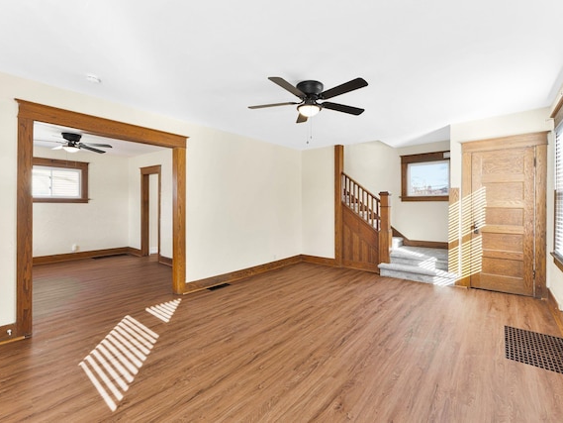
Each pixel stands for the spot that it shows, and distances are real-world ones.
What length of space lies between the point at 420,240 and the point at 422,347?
14.0 ft

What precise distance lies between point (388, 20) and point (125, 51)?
2.14m

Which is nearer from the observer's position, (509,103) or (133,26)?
(133,26)

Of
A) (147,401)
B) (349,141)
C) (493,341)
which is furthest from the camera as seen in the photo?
(349,141)

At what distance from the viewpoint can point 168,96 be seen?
3.46 meters

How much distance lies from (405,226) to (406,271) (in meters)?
1.94

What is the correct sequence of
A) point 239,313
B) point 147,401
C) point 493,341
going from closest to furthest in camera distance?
point 147,401, point 493,341, point 239,313

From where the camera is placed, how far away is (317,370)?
2324 mm

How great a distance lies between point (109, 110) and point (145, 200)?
14.0 ft

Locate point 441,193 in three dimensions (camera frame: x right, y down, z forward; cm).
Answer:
(347, -38, 610)

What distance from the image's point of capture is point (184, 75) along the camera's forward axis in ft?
9.56

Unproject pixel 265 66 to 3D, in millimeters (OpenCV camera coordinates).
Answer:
(-149, -1378, 2720)

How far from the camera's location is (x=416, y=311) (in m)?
3.56

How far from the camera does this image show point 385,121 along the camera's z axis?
4.46 meters

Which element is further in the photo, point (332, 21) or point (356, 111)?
point (356, 111)

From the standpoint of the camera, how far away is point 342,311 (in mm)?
3599

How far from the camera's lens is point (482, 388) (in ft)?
6.74

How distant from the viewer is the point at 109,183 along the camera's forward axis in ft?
24.9

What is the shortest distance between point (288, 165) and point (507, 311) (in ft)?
14.9

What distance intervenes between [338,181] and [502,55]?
3751 mm

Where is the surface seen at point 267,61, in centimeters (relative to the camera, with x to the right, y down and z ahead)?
(-13, -138, 263)

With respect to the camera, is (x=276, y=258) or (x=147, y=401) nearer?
(x=147, y=401)

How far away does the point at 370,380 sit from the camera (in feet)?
7.15
